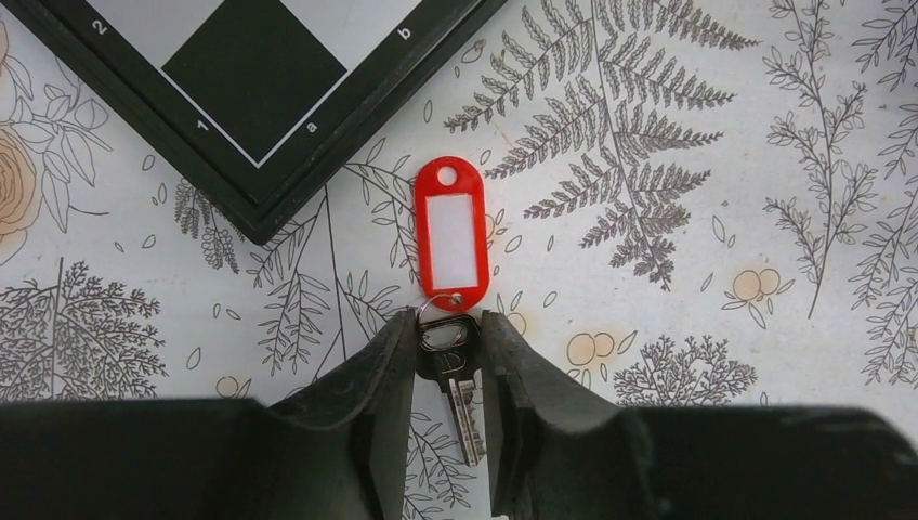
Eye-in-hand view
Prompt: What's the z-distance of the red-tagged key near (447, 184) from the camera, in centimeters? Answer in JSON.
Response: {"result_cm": 14.8}

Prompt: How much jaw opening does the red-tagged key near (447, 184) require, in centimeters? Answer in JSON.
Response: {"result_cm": 2.1}

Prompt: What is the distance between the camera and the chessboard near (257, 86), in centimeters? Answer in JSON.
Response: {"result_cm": 12.3}

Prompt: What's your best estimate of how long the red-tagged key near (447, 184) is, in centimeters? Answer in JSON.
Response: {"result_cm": 4.9}

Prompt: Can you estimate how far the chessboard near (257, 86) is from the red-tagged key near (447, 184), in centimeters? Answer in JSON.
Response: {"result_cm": 6.0}

